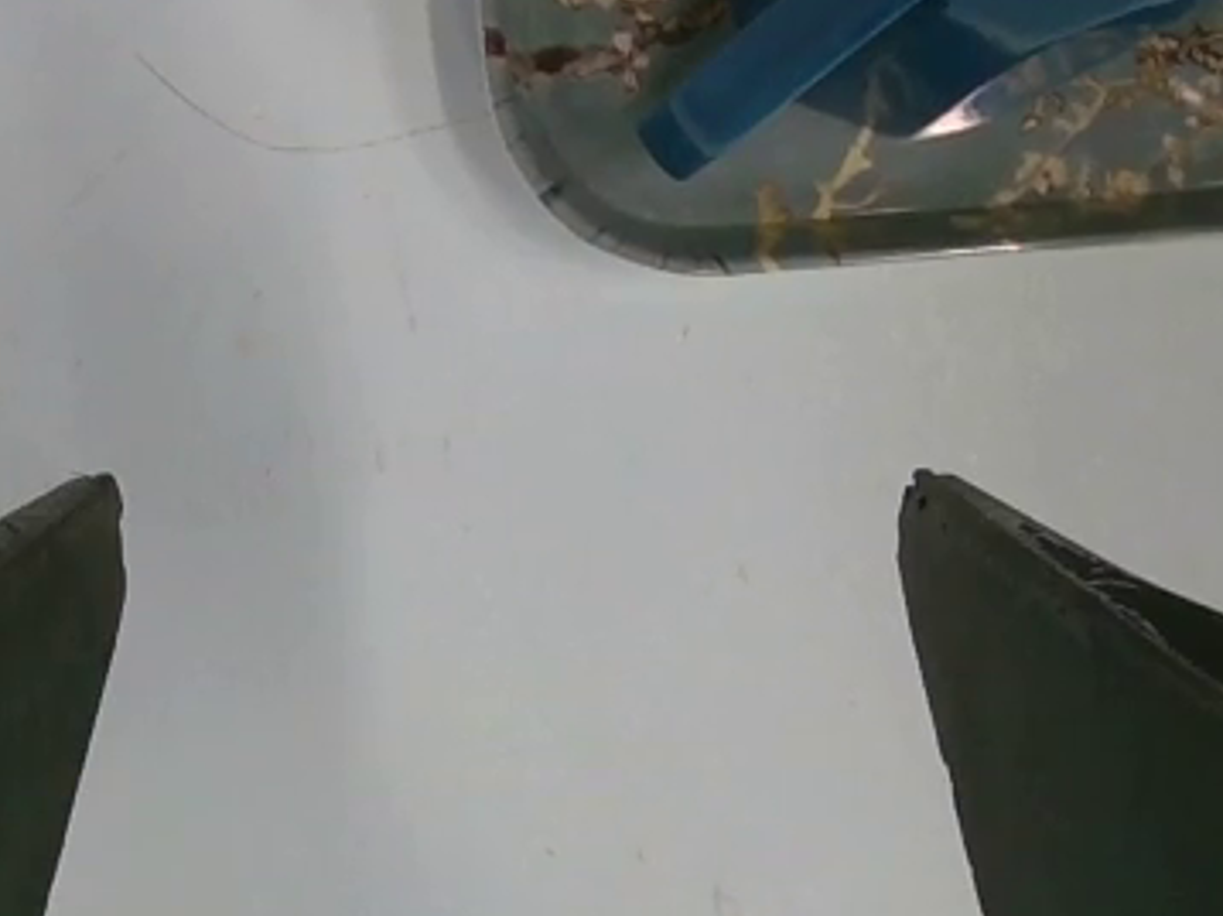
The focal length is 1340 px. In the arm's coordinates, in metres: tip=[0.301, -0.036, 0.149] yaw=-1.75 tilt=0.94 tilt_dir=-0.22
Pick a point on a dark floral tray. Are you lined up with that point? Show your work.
Dark floral tray: pixel (1221, 124)
Going straight down, the gripper lands at: (482, 459)
Offset right in the picture ≈ 0.167 m
Offset up in the picture ≈ 0.073 m
Picture right, in the arm's axes = (cos(yaw), sin(yaw)) = (cos(-1.75), sin(-1.75)) = (-0.178, -0.984)
Picture up, in the arm's axes = (-sin(yaw), cos(yaw)) = (0.984, -0.178)
Move = offset right × picture right + offset up × picture up = 0.167 × (-0.178, -0.984) + 0.073 × (0.984, -0.178) = (0.042, -0.177) m
Target = tip + move = (0.301, -0.036) + (0.042, -0.177) = (0.343, -0.213) m
Distance to move = √(0.042² + (-0.177)²) = 0.182 m
Lined up (within 0.02 m)? 0.182 ≥ 0.02, so no
